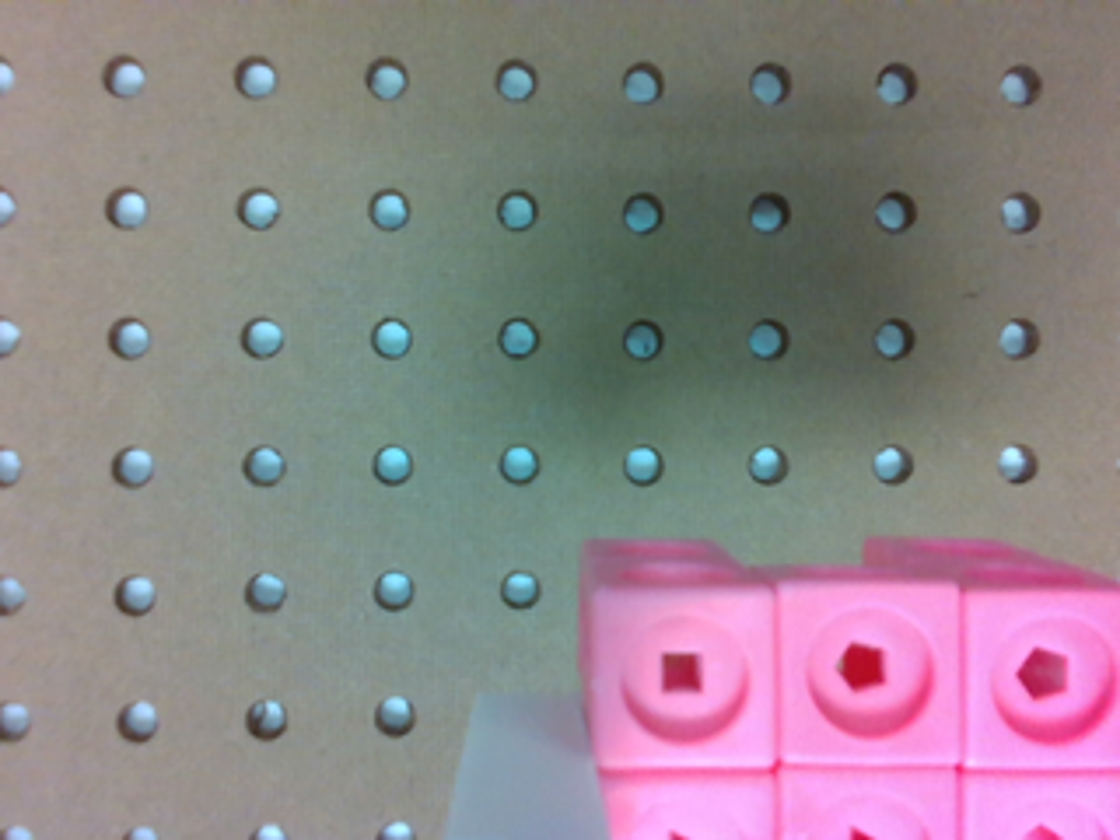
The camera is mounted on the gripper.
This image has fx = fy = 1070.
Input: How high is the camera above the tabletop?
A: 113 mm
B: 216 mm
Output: B
